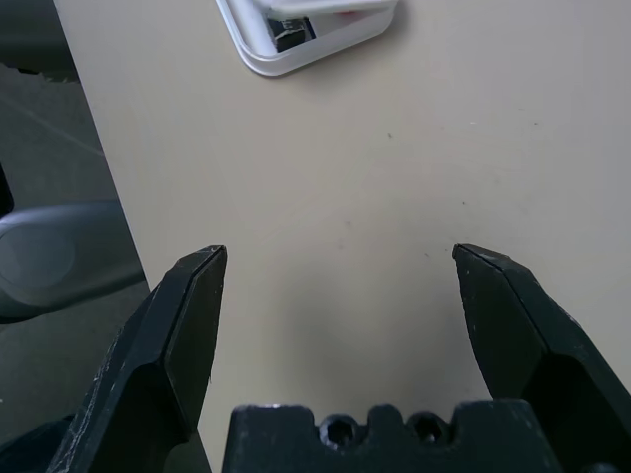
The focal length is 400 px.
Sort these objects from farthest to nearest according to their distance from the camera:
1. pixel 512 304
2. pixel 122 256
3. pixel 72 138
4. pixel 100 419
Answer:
pixel 72 138 > pixel 122 256 > pixel 512 304 > pixel 100 419

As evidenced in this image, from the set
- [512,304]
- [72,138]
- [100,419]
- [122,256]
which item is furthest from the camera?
[72,138]

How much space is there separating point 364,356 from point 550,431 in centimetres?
12.7

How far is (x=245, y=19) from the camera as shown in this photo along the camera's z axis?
209 millimetres

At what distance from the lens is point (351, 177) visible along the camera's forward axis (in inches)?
8.22

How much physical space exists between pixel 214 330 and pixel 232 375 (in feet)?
0.345

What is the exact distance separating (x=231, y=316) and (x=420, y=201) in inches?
4.56

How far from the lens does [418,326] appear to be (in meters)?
0.206

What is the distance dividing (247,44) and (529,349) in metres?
0.196

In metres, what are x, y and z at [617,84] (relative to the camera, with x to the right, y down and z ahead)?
(0.162, -0.082, 0.212)

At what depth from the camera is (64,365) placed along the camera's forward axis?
97.8 centimetres

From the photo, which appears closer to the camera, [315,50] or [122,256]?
[315,50]

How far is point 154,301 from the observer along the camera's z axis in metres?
0.087

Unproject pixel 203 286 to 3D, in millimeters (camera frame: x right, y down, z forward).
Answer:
(-28, 13, 99)

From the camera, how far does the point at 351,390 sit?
202mm

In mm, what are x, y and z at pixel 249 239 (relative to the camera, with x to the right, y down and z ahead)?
(-34, 2, 205)

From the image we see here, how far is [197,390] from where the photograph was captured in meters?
0.092

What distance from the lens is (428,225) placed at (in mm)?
209

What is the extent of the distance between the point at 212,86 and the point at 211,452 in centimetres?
19.1

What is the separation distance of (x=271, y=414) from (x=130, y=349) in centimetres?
3.2

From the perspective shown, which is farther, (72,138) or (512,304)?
(72,138)

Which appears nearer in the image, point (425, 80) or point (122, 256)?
point (425, 80)

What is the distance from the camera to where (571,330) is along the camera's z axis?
81 millimetres
